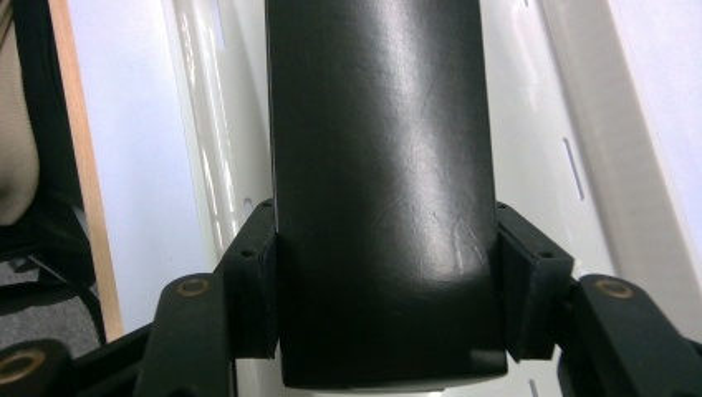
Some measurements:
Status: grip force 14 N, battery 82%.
**I need to know if the spot at (358, 62) is closer than 20 cm to the camera. Answer yes or no.**
yes

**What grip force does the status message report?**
The reported grip force is 14 N.

**Tell which is farther away: the block near (381, 124) or the tray near (216, 124). Tell me briefly.**
The tray is further.

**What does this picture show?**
A robot gripper holds a glossy black box over a white plastic tray.

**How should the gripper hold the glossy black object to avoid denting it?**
Gently, by its two sides.

